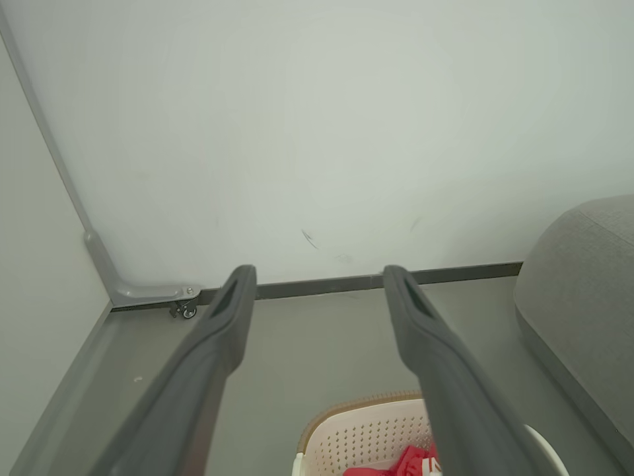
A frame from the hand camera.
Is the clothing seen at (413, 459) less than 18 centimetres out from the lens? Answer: no
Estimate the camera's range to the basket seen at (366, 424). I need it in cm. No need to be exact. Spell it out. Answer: forty-four centimetres
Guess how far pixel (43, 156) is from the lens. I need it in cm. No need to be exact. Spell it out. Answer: sixty centimetres
